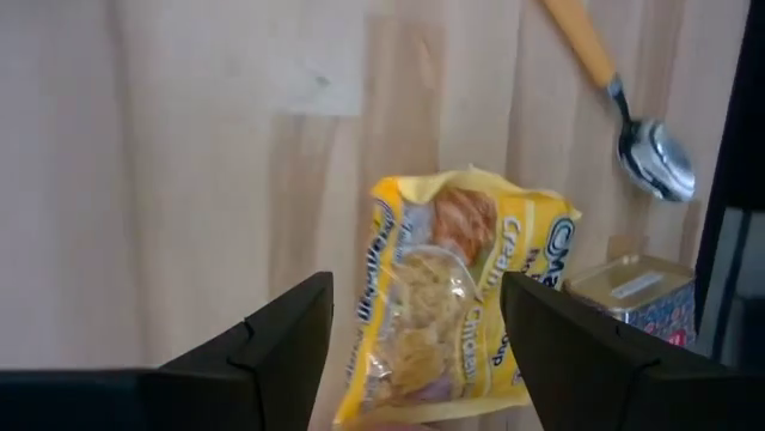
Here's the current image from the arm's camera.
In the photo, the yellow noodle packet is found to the right of the gripper.
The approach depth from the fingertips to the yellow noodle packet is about 0.065 m.
